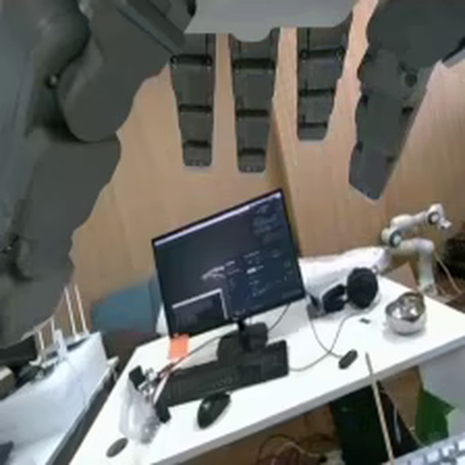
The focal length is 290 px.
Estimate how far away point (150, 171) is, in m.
2.778
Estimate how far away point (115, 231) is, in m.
2.785
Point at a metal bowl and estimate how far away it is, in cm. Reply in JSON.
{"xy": [407, 314], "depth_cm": 82.7}
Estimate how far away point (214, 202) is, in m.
2.821
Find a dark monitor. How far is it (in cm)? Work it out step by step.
Location: (237, 264)
Edge pixels: (160, 283), (292, 247)
Span in the image = sqrt((292 - 160)^2 + (283 - 247)^2) = 137 px
Actual span: about 52.5 cm
Distance = focal length * actual span / span in the image = 290 * 52.5 / 137 = 111.1 cm
